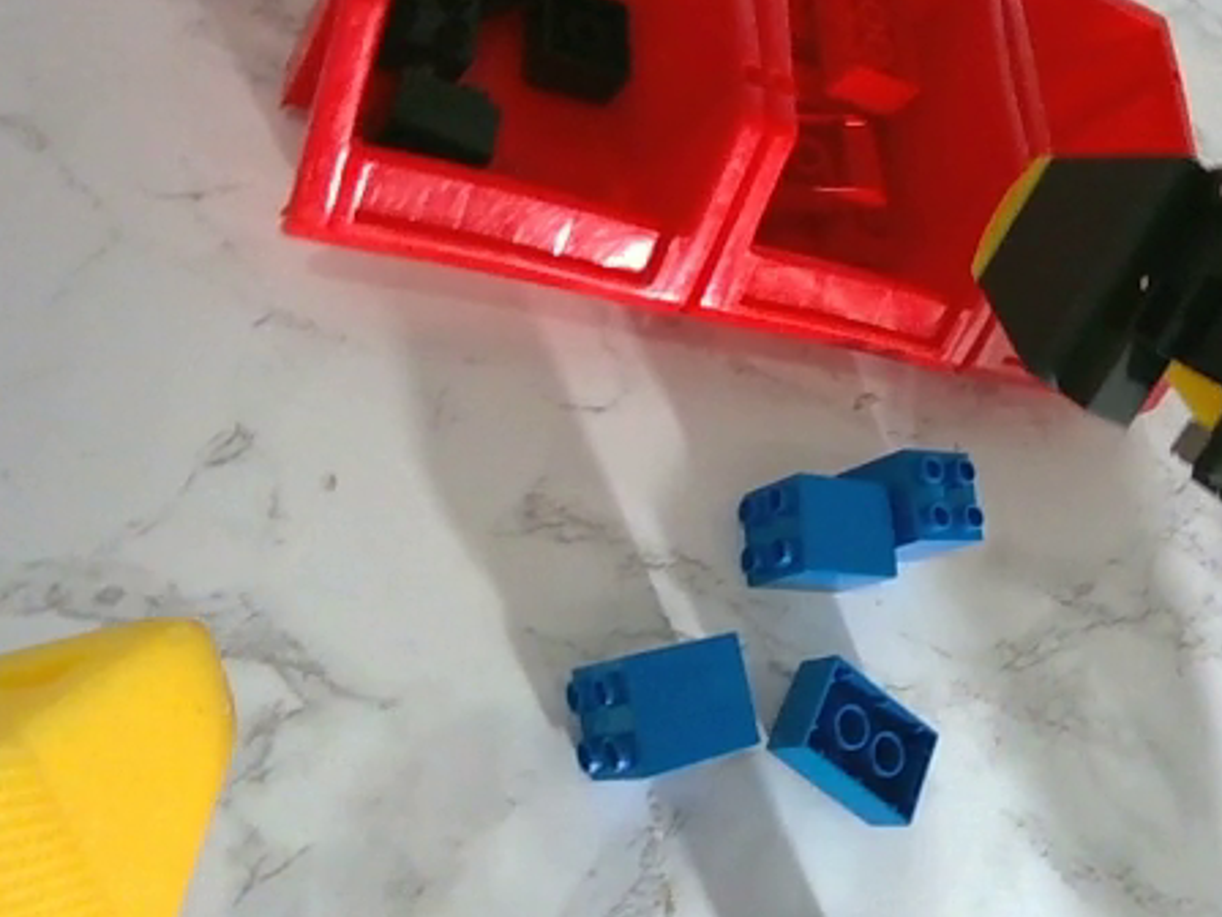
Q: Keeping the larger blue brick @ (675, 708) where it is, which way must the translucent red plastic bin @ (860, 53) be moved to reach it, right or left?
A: left
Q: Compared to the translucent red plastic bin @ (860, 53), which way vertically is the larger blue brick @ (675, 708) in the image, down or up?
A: down
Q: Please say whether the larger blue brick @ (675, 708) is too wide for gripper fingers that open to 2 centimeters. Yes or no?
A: yes
